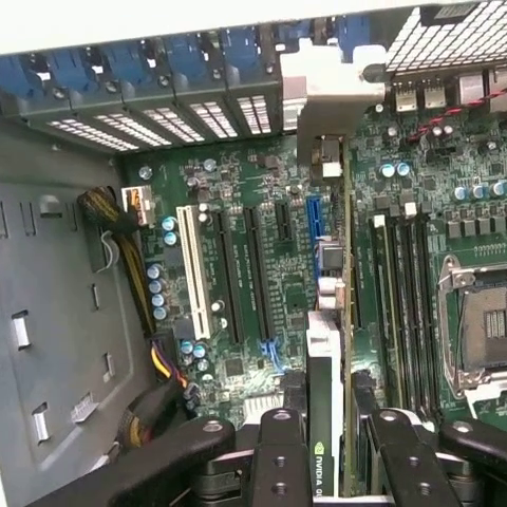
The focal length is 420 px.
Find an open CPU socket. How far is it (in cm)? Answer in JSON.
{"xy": [494, 323], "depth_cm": 28.9}
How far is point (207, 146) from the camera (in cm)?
27.4
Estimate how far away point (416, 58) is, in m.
0.21
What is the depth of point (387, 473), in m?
0.08
